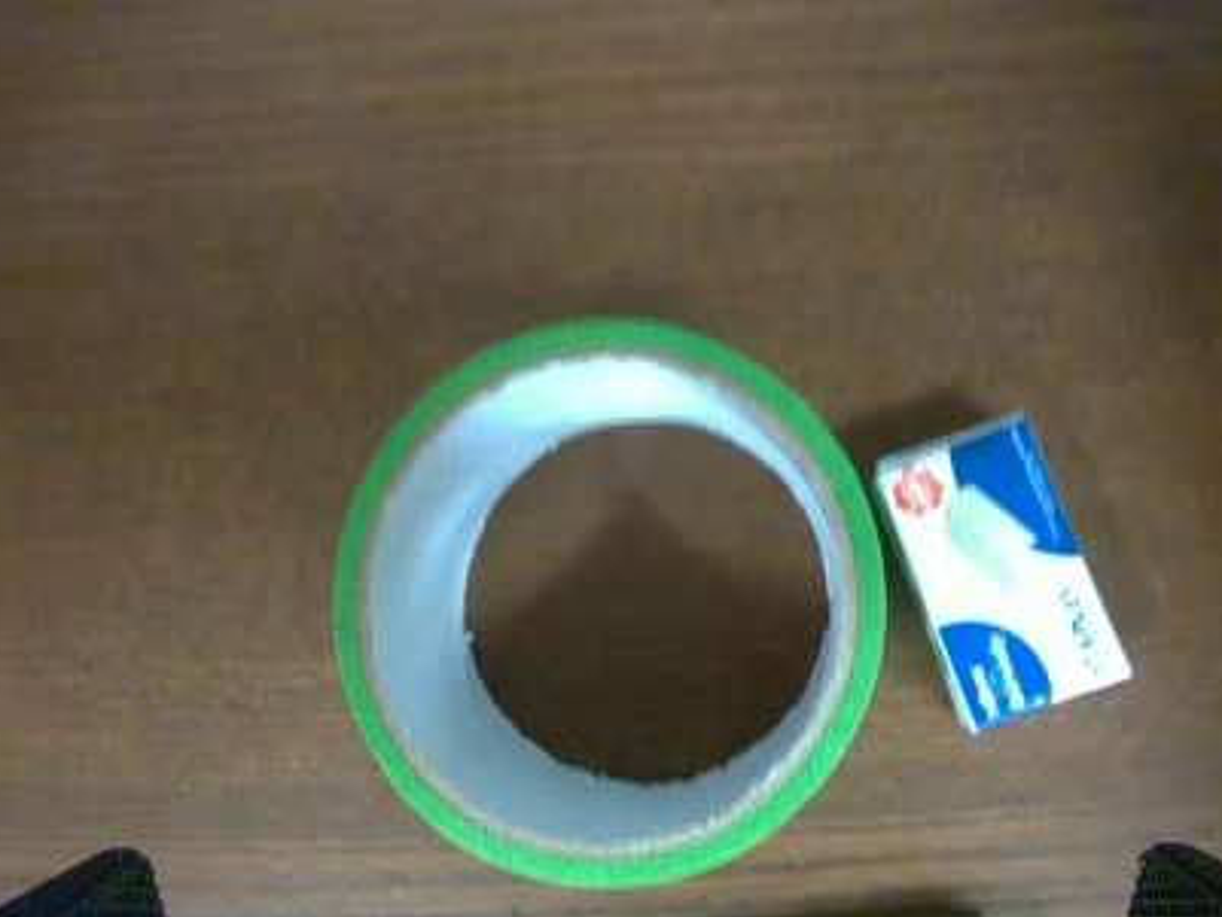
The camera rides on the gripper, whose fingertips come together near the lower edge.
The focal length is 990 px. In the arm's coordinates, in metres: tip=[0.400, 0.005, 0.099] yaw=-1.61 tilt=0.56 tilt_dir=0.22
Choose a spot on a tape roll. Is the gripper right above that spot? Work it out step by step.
Tape roll: at (580, 830)
Spot straight below the gripper: (716, 789)
Gap right in the image ≈ -0.023 m
Gap up in the image ≈ -0.007 m
Image right, in the arm's axes = (cos(yaw), sin(yaw)) = (cos(-1.61), sin(-1.61)) = (-0.039, -0.999)
Image up, in the arm's axes = (-sin(yaw), cos(yaw)) = (0.999, -0.039)
Move = gap right · image right + gap up · image up = -0.023 · (-0.039, -0.999) + (-0.007) · (0.999, -0.039) = (-0.006, 0.023) m
Target = tip + move = (0.400, 0.005) + (-0.006, 0.023) = (0.394, 0.028) m
Distance to move = √((-0.006)² + 0.023²) = 0.024 m
Lined up (within 0.02 m)? 0.024 ≥ 0.02, so no
